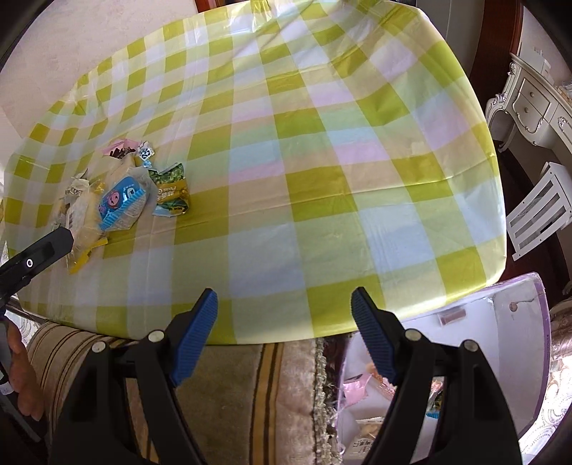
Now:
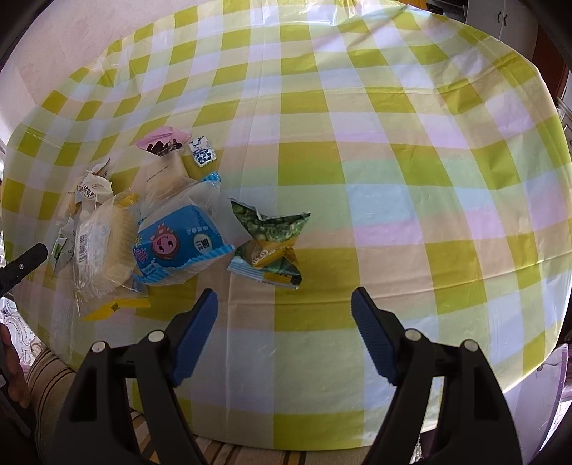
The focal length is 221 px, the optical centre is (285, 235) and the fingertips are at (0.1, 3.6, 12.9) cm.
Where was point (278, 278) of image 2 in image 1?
[177, 212]
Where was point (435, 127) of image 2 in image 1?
[321, 92]
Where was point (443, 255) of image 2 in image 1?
[302, 180]
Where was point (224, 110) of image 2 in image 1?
[164, 120]
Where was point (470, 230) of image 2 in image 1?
[338, 158]
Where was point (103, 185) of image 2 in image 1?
[84, 184]
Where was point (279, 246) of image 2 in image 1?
[169, 186]
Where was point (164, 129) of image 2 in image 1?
[120, 139]
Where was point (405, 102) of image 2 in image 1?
[298, 80]
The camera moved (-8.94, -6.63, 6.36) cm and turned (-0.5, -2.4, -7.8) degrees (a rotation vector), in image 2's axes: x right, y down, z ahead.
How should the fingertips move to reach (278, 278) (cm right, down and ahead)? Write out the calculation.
In image 1: (177, 212)
Lens distortion: too large to triangulate
Depth by eye ~ 13.9 cm
Right of the camera = (x - centre x) * depth / focal length = (278 - 285) * 13.9 / 221 = -0.4 cm
Down from the camera = (y - centre y) * depth / focal length = (278 - 235) * 13.9 / 221 = 2.7 cm
Offset = (right, down, depth) - fingertips = (-0.4, 2.7, 13.9) - (0.1, 3.6, 12.9) = (-0.5, -0.9, 1.0) cm
Would the fingertips close on that exact spot? maybe
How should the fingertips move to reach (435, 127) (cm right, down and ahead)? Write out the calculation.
In image 1: (321, 92)
Lens distortion: too large to triangulate
Depth by eye ~ 19.3 cm
Right of the camera ~ 17.8 cm
Down from the camera ~ -12.8 cm
Offset = (right, down, depth) - fingertips = (17.8, -12.8, 19.3) - (0.1, 3.6, 12.9) = (17.7, -16.4, 6.4) cm
Would the fingertips close on that exact spot? no
